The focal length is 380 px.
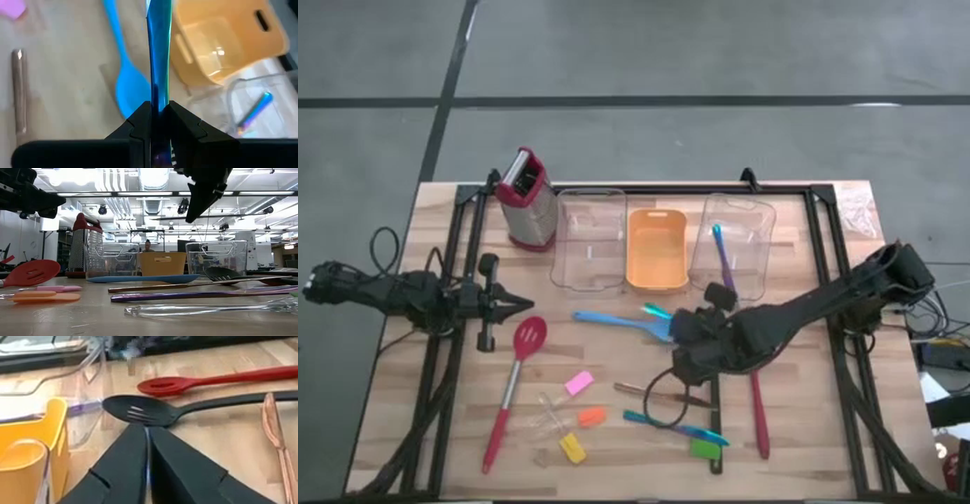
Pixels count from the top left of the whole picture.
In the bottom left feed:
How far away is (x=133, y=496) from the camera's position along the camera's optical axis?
6.8cm

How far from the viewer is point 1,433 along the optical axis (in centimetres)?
44.7

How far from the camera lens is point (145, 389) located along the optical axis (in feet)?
1.925

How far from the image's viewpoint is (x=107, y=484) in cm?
7.1

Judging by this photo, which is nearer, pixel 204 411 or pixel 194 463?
pixel 194 463

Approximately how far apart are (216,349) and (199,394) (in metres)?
0.171

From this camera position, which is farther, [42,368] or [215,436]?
[42,368]

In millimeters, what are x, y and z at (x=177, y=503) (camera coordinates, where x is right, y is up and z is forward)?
(5, -17, 80)

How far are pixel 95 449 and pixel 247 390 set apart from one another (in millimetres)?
246

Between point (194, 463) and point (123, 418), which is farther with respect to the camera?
point (123, 418)

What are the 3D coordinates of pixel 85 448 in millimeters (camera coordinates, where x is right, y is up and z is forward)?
(-81, -35, 479)

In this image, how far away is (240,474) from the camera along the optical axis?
409mm

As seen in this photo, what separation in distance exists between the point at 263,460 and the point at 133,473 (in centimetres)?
37.1

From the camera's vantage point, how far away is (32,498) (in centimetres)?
34.1

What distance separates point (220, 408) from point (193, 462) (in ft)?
1.473

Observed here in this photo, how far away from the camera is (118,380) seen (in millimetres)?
635

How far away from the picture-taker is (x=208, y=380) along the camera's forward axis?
577 mm
